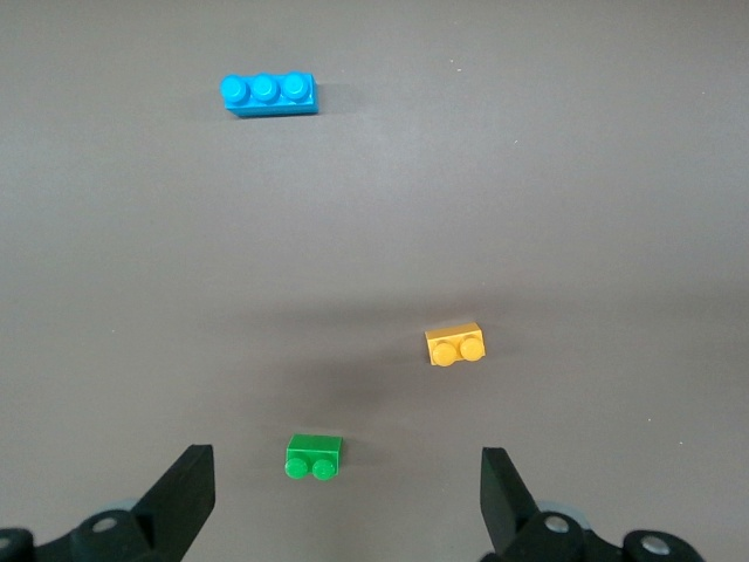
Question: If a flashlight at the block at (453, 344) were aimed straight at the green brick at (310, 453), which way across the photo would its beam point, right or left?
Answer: left

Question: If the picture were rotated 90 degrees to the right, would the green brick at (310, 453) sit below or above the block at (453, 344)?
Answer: above

